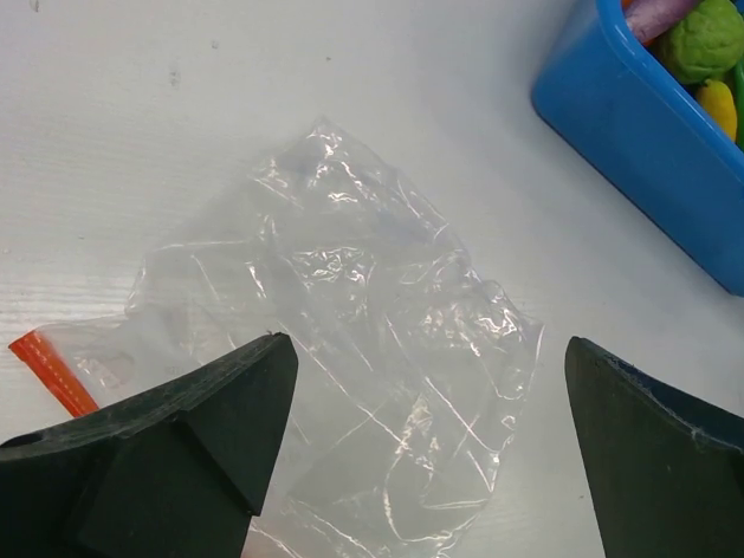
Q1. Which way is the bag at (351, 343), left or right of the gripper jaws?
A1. left

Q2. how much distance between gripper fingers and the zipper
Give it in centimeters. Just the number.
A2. 22.3

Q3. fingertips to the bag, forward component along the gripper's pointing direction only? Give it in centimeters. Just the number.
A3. 10.3

